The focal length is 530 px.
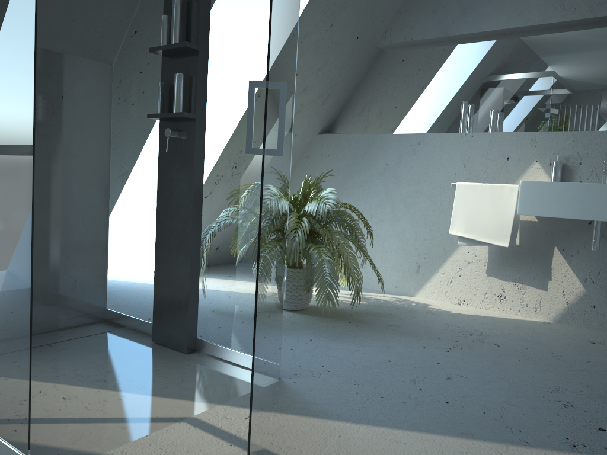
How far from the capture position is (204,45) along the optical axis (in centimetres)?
231

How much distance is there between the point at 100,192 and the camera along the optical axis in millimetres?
2778

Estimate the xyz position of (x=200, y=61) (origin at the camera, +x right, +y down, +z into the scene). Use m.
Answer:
(-0.45, -0.73, 2.30)

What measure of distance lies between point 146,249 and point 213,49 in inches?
40.5

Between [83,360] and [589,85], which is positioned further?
[589,85]

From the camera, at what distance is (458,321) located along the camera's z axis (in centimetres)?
329

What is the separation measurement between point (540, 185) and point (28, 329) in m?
2.73

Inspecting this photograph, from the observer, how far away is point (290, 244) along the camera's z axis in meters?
2.92

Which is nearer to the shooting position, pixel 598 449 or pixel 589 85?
pixel 598 449

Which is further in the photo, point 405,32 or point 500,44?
point 405,32

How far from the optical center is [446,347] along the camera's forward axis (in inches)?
107

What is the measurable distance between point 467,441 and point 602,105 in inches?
100

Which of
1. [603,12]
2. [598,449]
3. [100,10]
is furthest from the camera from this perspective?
[603,12]

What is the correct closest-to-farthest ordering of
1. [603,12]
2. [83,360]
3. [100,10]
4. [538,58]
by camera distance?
[83,360]
[100,10]
[603,12]
[538,58]

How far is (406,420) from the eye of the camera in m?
1.82

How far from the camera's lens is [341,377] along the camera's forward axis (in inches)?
86.5

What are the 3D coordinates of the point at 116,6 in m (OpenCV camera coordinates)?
(-0.91, -1.08, 2.55)

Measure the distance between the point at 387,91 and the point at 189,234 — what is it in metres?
2.44

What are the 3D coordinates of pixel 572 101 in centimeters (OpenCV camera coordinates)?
(174, -82, 340)

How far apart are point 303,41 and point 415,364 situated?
2.26 metres

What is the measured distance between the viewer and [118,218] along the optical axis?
277 centimetres

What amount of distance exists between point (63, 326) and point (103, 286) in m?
0.29

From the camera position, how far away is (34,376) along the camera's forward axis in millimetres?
2043
